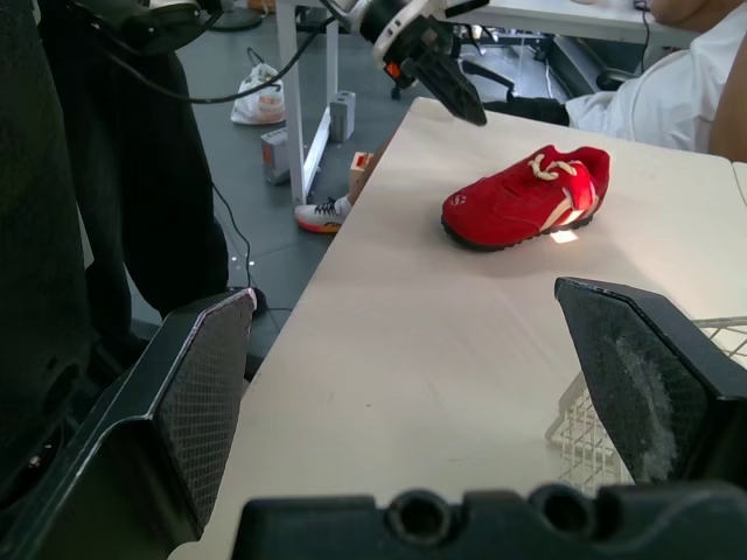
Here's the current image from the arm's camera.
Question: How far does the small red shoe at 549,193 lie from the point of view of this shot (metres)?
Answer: roughly 0.392 m

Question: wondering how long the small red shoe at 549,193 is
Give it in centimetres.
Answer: roughly 15.6 cm

